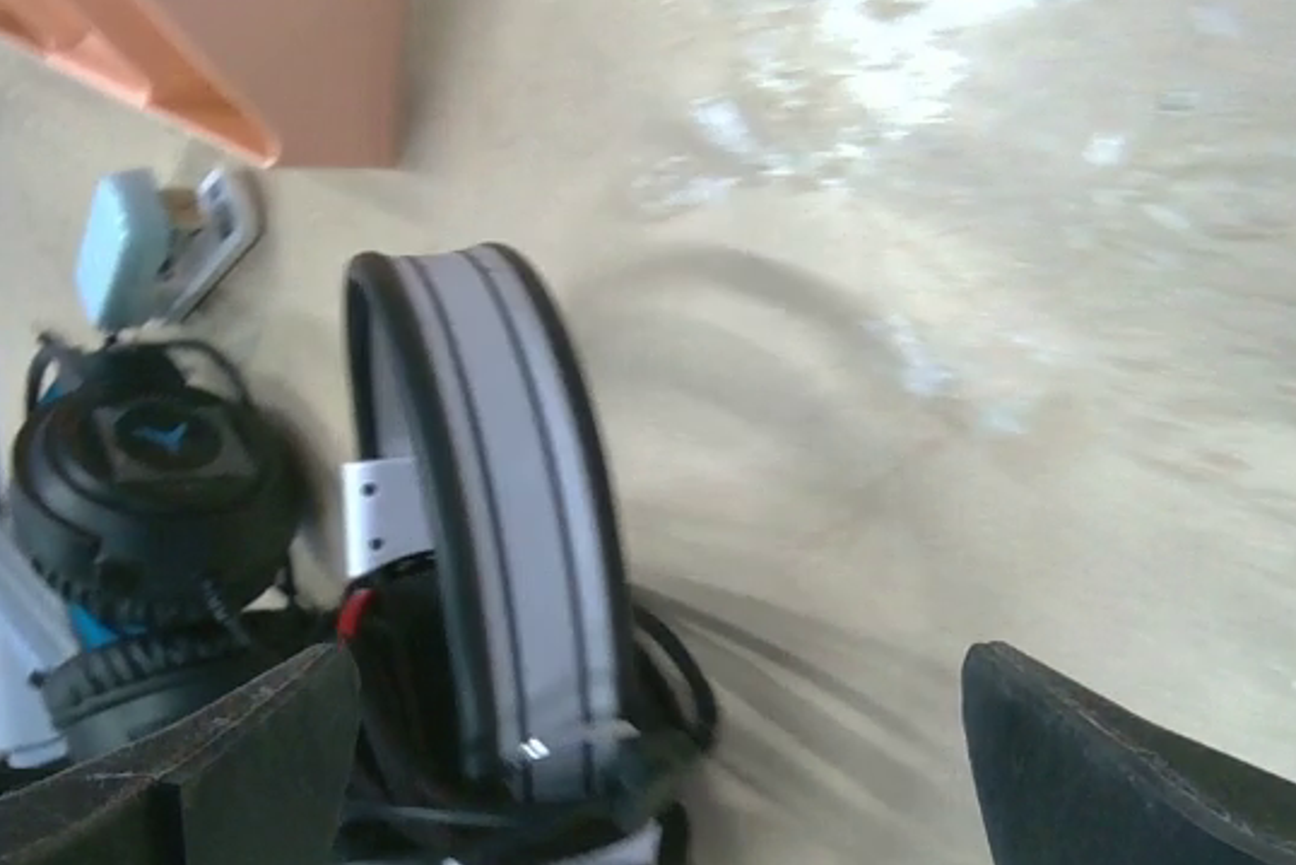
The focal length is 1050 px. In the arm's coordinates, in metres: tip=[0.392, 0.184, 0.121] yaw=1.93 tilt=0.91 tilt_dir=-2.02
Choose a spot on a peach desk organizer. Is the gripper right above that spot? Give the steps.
Peach desk organizer: pixel (242, 44)
Where the gripper would land: (993, 515)
Offset right in the picture ≈ -0.199 m
Offset up in the picture ≈ 0.109 m
Picture right, in the arm's axes = (cos(yaw), sin(yaw)) = (cos(1.93), sin(1.93)) = (-0.352, 0.936)
Picture up, in the arm's axes = (-sin(yaw), cos(yaw)) = (-0.936, -0.352)
Move = offset right × picture right + offset up × picture up = -0.199 × (-0.352, 0.936) + 0.109 × (-0.936, -0.352) = (-0.032, -0.225) m
Target = tip + move = (0.392, 0.184) + (-0.032, -0.225) = (0.360, -0.041) m
Distance to move = √((-0.032)² + (-0.225)²) = 0.227 m
Lined up (within 0.02 m)? 0.227 ≥ 0.02, so no
